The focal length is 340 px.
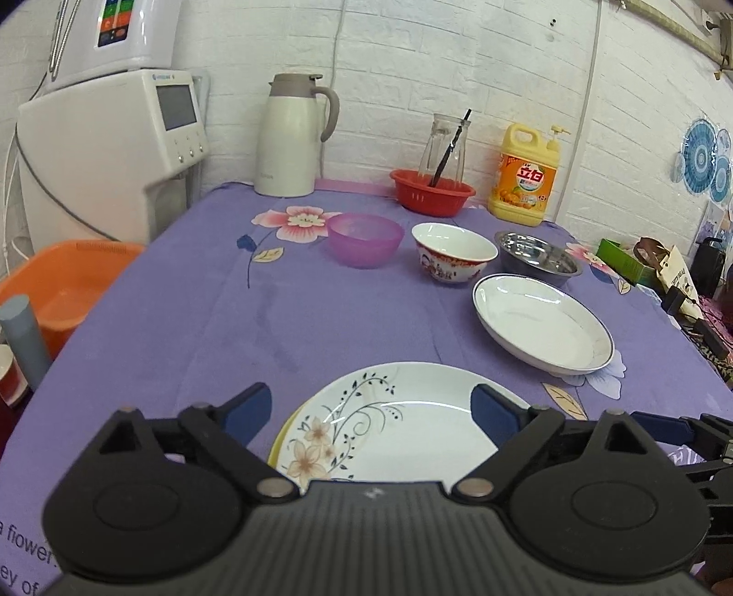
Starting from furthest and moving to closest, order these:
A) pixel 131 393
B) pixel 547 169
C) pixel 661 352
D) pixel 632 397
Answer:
1. pixel 547 169
2. pixel 661 352
3. pixel 632 397
4. pixel 131 393

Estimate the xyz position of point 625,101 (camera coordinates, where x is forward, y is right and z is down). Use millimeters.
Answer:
(674, 734, -604)

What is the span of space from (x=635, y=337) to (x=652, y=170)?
2.768ft

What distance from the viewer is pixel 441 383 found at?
232mm

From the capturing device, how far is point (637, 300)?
0.498 metres

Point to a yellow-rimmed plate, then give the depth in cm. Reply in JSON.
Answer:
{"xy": [279, 442], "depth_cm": 17.4}

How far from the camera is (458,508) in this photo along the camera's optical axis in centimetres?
5.3

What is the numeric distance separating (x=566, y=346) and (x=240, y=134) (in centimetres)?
76.9

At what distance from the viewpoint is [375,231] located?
47.0 centimetres

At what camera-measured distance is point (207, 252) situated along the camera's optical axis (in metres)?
0.400

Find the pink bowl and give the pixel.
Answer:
[364,239]

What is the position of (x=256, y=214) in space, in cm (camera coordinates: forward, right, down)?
(53.4, -20.3, -15.1)

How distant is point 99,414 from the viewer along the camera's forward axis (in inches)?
7.06

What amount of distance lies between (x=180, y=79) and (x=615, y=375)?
89.0 centimetres

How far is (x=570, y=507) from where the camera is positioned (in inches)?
1.88

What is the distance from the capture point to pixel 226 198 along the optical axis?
59.3 cm

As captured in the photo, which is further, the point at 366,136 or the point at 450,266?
the point at 366,136

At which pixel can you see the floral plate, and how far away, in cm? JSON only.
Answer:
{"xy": [403, 435], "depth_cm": 21.5}

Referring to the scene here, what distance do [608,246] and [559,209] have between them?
0.237 m

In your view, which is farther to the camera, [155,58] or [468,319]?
[155,58]

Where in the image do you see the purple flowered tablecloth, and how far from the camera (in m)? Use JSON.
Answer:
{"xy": [283, 311], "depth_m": 0.324}
